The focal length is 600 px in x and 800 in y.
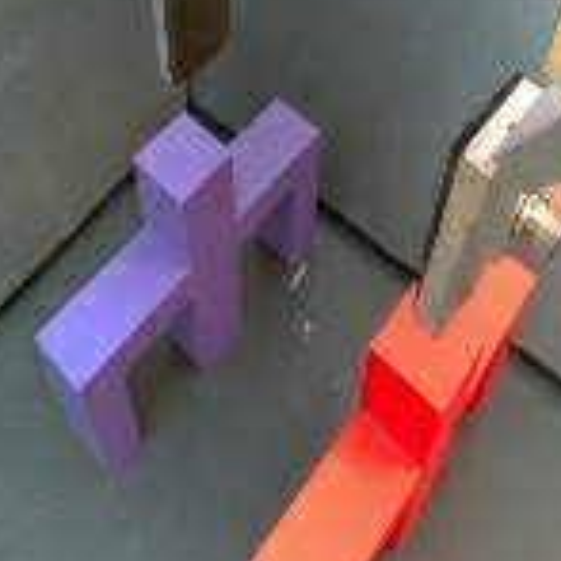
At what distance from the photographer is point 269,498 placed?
0.949ft

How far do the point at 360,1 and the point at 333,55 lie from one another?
0.03 meters

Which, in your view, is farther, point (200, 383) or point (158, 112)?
point (158, 112)

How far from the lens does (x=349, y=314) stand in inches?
13.38

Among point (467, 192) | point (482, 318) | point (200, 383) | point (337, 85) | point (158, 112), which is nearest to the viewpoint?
point (467, 192)

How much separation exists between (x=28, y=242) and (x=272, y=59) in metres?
0.17

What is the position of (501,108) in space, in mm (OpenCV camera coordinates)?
(44, -26, 120)

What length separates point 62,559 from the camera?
275mm

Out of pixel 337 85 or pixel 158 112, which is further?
pixel 158 112

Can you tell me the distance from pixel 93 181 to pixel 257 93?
11.2 centimetres

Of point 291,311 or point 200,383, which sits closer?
point 200,383

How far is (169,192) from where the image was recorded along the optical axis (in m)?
0.25

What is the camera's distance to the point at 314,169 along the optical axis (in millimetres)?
325

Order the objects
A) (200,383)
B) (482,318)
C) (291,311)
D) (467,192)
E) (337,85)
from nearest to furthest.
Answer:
(467,192)
(482,318)
(200,383)
(291,311)
(337,85)

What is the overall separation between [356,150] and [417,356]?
0.550ft

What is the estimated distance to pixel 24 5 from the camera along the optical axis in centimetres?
34.1

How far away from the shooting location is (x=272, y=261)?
357 millimetres

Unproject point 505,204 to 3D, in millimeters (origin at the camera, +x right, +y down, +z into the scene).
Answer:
(42, -11, 112)

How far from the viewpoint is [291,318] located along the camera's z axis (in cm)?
33.8

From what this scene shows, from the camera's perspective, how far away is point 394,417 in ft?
0.73

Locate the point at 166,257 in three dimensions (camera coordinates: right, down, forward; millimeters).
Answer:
(-52, -8, 271)

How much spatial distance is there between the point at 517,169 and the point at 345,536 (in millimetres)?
136

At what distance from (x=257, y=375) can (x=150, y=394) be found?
57mm
